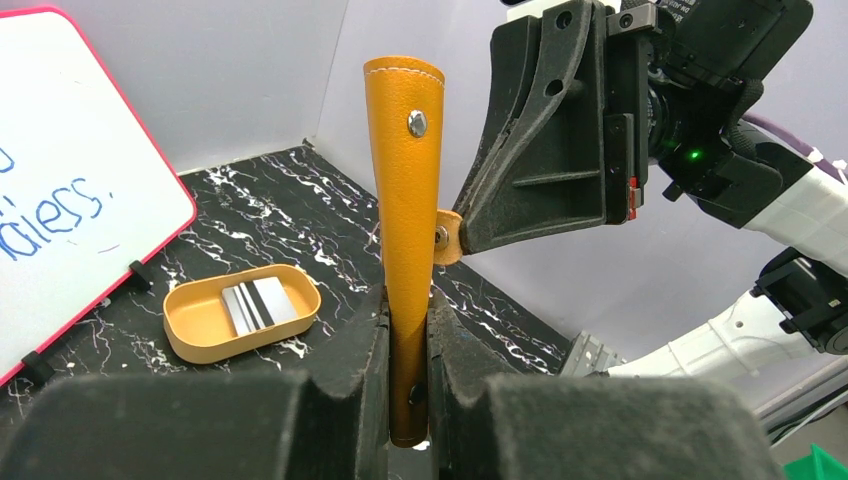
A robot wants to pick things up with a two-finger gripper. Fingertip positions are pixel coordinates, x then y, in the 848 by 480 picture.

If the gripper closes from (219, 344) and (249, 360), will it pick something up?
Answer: Yes

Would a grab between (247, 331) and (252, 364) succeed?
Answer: Yes

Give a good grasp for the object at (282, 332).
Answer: [[251, 367], [254, 327]]

